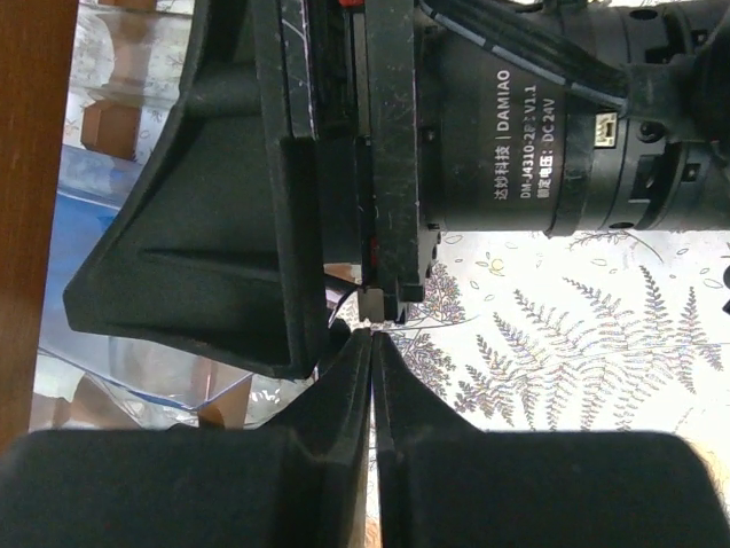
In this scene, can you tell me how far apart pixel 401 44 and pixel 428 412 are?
7.0cm

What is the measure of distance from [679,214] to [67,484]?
0.129 metres

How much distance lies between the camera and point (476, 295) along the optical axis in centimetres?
31.3

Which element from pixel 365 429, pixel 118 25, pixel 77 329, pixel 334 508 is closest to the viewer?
pixel 334 508

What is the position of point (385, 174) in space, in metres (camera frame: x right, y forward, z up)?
(0.004, 0.106, 0.021)

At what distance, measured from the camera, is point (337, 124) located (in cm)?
10.2

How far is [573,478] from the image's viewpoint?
0.032 m

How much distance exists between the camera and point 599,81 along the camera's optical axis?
10.2cm

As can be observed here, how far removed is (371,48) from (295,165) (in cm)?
2.7

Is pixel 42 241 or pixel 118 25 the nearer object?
pixel 42 241

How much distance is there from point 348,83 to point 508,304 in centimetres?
23.0

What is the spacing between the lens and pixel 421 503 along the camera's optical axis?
3.2 centimetres

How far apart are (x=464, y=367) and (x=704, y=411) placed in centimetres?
13.7

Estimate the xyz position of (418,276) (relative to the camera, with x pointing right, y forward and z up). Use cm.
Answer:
(1.3, 11.7, -0.1)

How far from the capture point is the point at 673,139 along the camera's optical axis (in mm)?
102

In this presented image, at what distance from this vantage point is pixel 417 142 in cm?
10.7

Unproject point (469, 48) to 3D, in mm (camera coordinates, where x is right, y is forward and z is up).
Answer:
(23, 110, 51)

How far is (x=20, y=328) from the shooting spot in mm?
124

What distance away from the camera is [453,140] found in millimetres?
113

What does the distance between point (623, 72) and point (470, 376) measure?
24.1 centimetres

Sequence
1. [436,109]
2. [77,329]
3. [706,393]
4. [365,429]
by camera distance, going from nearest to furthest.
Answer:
[365,429] → [436,109] → [77,329] → [706,393]

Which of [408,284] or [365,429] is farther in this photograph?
[408,284]
